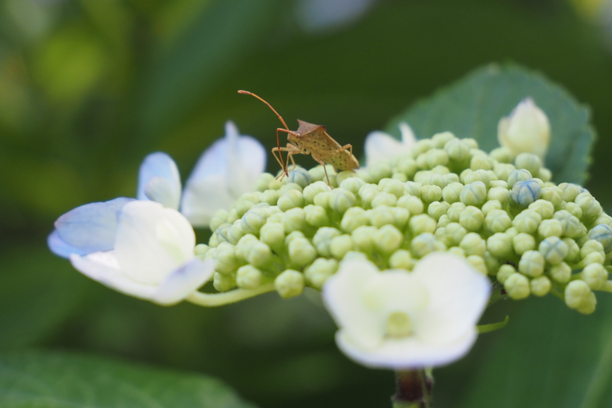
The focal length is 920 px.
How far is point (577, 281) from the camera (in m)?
0.113
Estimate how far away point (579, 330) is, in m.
0.171
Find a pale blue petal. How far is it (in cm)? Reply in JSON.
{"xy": [86, 228], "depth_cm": 12.8}
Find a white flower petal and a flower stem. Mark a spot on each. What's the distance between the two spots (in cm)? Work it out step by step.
White flower petal: at (407, 351), depth ≈ 10.1 cm
Flower stem: at (227, 296), depth ≈ 11.8 cm
Offset in the image plane ≈ 2.2 cm
Depth offset = 11.8 − 10.1 = 1.7 cm
Total distance = √(offset in the image plane² + depth offset²) = √(2.2² + 1.7²) = 2.8 cm
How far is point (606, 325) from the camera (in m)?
0.167
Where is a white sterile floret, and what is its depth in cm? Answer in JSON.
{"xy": [407, 310], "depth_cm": 10.4}
